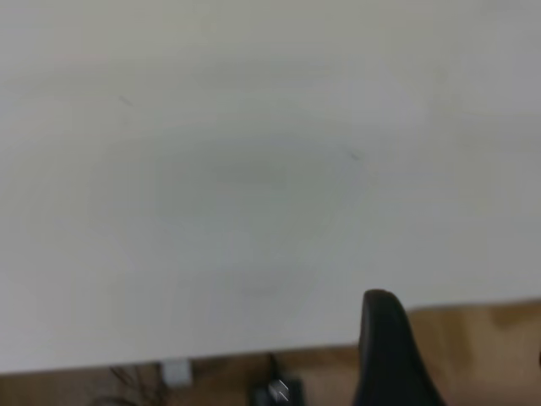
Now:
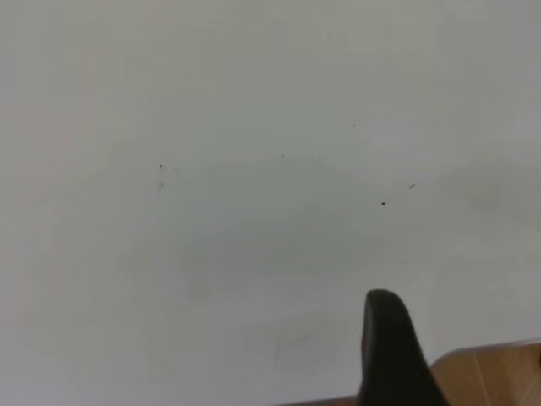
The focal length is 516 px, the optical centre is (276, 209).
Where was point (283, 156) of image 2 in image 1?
[252, 94]
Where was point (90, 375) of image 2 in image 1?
[46, 310]
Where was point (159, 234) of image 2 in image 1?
[119, 170]
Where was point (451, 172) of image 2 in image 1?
[421, 125]
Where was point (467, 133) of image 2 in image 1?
[441, 83]
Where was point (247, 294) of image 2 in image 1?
[208, 238]
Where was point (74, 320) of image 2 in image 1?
[30, 254]
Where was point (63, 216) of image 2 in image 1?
[17, 143]
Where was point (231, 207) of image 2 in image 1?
[195, 147]
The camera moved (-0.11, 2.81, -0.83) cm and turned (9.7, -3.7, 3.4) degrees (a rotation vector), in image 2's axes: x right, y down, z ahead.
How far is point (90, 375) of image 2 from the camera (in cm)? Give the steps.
Match in image 1: (46, 310)
Lens distortion: small
Corrected for the turn = (46, 310) rotated by (-9.7, 3.7, -3.4) degrees = (84, 414)
Shift in y = 414 − 375 = 39 px
Pixels from centre = 414 − 209 = 205 px
Depth = (focal length × move down − pixels from centre × move ahead) / shift = (516 × 2.81 − 205 × (-0.83)) / 39 = (1449.96 − (-170.15)) / 39 = 1620.11 / 39 = 41.5 cm
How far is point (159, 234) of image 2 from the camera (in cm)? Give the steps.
Match in image 1: (119, 170)
Lens distortion: small
Corrected for the turn = (119, 170) rotated by (-9.7, 3.7, -3.4) degrees = (155, 266)
Shift in y = 266 − 234 = 32 px
Pixels from centre = 266 − 209 = 57 px
Depth = (focal length × move down − pixels from centre × move ahead) / shift = (516 × 2.81 − 57 × (-0.83)) / 32 = (1449.96 − (-47.31)) / 32 = 1497.27 / 32 = 46.8 cm
